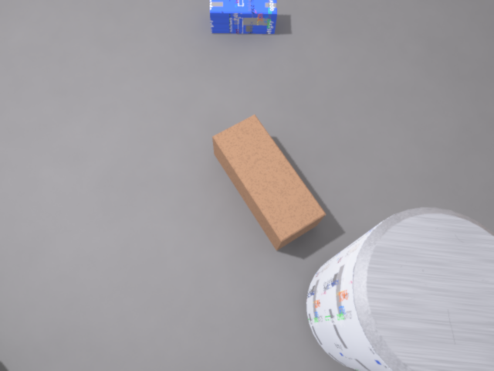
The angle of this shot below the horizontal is 69 deg.
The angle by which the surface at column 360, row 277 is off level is 45 deg.
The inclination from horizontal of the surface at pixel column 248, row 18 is 90 deg.
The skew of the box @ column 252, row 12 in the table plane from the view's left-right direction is 1 deg.
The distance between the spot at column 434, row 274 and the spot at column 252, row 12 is 247 millimeters.
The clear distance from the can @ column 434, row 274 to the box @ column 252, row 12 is 198 millimeters.
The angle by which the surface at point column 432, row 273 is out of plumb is 90 deg.
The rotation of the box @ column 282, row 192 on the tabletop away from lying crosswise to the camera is 58 deg.
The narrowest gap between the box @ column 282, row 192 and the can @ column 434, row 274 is 25 millimeters.
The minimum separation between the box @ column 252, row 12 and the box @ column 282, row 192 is 99 millimeters.
